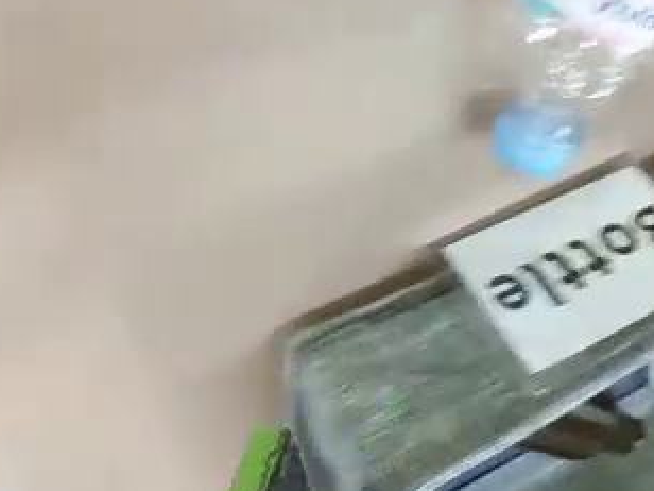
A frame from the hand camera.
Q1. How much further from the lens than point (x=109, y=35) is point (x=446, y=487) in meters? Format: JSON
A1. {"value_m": 0.225}

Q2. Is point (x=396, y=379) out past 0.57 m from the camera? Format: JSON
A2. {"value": false}

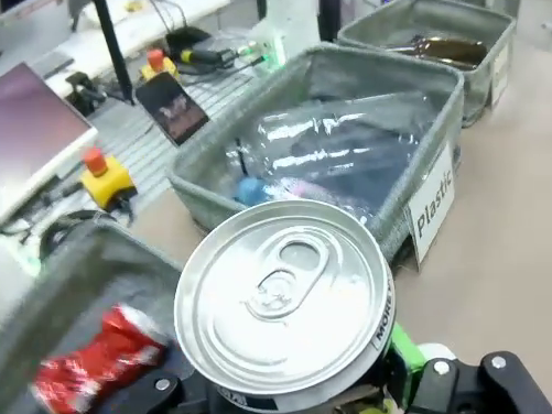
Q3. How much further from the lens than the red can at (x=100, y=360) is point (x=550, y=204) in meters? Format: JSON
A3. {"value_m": 0.101}

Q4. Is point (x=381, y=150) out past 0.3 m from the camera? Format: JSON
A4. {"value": true}

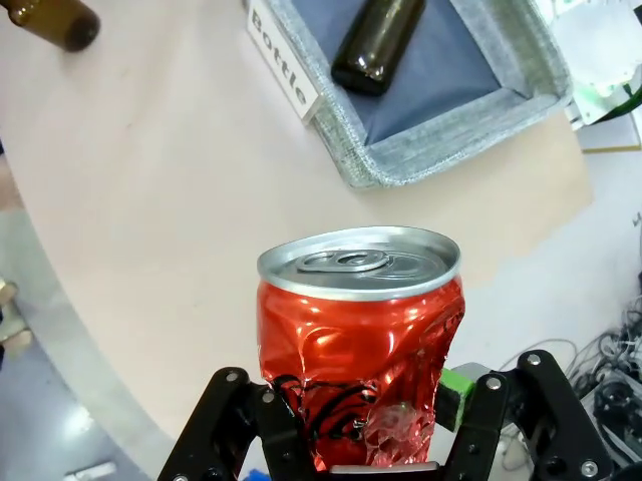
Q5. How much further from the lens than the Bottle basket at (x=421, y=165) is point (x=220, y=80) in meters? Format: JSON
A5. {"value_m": 0.058}

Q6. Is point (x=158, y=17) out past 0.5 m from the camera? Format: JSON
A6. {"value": false}

